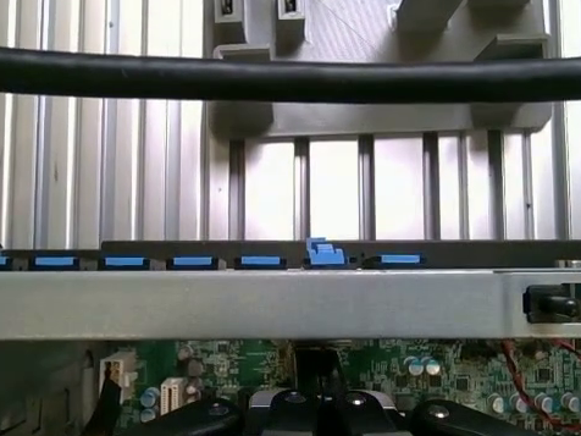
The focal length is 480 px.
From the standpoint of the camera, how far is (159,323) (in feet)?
0.376

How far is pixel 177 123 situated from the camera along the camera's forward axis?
295mm

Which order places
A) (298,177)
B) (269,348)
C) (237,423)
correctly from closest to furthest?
(237,423)
(269,348)
(298,177)

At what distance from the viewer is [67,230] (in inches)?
11.16

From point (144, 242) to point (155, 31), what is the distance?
0.131 m

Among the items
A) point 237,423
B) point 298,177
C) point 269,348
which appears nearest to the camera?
point 237,423

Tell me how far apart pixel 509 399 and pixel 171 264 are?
21.8 cm

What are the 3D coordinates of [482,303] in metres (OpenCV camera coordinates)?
(0.047, 0.021, 0.117)

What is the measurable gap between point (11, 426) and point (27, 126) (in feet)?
0.614

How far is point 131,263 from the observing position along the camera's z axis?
13.7cm

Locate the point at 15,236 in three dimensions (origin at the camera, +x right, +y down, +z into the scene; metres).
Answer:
(-0.165, 0.011, 0.281)

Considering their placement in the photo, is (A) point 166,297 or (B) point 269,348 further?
(B) point 269,348

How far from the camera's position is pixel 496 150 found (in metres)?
0.300

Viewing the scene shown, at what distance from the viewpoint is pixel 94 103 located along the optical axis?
29.4cm

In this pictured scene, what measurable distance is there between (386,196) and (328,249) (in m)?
0.152

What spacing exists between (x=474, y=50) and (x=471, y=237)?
0.375ft

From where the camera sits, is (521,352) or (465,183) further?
(465,183)

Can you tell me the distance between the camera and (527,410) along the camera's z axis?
0.260m

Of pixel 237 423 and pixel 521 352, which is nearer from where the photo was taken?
pixel 237 423

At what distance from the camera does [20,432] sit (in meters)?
0.181

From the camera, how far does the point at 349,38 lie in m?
0.297

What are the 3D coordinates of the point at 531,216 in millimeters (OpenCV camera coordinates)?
(147, -1, 296)

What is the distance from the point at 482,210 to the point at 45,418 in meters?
0.259
